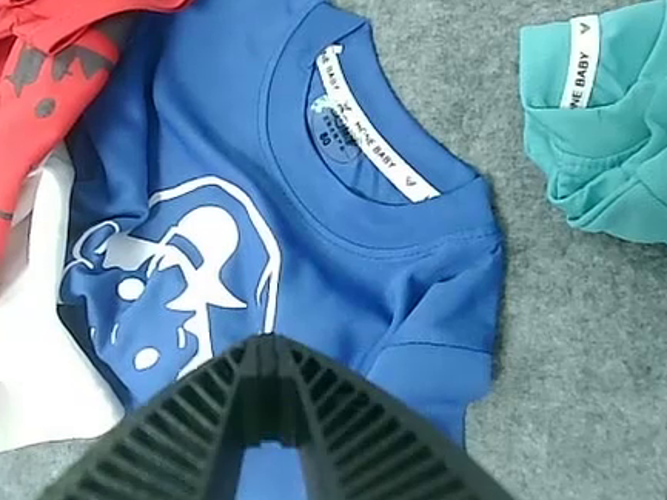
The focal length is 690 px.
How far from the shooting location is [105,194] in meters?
0.33

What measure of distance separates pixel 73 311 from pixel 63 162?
2.84 inches

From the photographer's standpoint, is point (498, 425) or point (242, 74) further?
point (242, 74)

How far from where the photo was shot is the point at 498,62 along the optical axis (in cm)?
30.2

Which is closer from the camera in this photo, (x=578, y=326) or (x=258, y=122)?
(x=578, y=326)

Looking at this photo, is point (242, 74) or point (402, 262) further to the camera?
point (242, 74)

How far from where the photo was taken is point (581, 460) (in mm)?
272

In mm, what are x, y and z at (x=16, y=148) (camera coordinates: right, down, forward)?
(-139, -45, 302)

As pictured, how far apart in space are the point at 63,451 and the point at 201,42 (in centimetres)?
21.3

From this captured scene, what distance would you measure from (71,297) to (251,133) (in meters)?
0.11

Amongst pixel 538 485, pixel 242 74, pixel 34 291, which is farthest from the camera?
pixel 242 74

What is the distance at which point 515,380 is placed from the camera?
283mm

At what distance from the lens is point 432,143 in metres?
0.30

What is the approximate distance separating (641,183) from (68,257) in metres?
0.24

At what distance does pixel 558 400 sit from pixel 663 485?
0.05m

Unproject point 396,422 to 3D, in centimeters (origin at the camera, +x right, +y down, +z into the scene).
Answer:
(0.9, 2.6, 10.5)

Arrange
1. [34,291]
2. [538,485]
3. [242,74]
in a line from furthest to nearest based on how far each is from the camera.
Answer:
1. [242,74]
2. [34,291]
3. [538,485]

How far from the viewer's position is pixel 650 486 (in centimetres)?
26.5

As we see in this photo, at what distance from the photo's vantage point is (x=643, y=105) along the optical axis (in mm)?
251

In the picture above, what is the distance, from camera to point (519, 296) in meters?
0.29

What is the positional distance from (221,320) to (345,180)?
0.274 ft

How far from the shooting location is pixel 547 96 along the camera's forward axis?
265mm

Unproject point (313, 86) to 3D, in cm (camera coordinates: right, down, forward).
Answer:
(-0.9, -7.7, 32.4)
